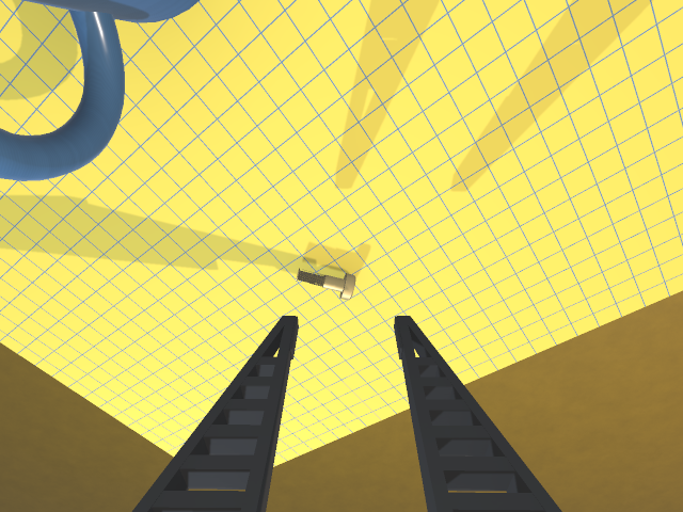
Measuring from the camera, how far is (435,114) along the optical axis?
0.408 feet

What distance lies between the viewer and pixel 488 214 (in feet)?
0.465

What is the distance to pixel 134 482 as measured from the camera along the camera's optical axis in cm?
139.6

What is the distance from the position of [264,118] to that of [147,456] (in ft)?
5.207

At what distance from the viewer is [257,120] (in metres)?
0.127

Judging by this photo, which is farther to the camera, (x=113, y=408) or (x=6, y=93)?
(x=113, y=408)

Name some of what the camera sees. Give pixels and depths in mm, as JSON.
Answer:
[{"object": "bolt", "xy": [330, 283], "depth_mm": 150}]

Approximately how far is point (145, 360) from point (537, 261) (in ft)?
0.655

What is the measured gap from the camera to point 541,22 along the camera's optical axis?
0.111 meters

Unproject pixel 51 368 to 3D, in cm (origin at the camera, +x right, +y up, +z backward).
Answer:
(-15.9, -6.2, -19.1)

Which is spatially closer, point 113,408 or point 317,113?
point 317,113

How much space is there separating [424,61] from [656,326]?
3.979 ft

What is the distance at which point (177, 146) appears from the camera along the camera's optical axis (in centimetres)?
13.2

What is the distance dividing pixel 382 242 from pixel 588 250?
87mm

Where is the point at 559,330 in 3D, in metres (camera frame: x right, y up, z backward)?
(0.106, -0.036, -0.169)

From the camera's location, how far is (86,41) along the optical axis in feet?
0.308

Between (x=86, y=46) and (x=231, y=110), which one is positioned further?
(x=231, y=110)

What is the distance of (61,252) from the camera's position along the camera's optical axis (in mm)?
156
